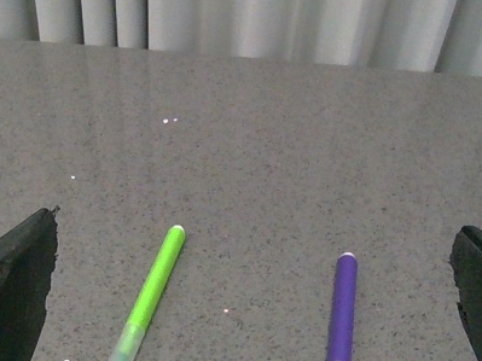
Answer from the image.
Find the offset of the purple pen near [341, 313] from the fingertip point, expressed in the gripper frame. 8.7 centimeters to the right; 22.0 centimeters down; 15.3 centimeters forward
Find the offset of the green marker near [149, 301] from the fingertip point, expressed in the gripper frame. 5.0 centimeters to the left; 21.3 centimeters down; 15.9 centimeters forward
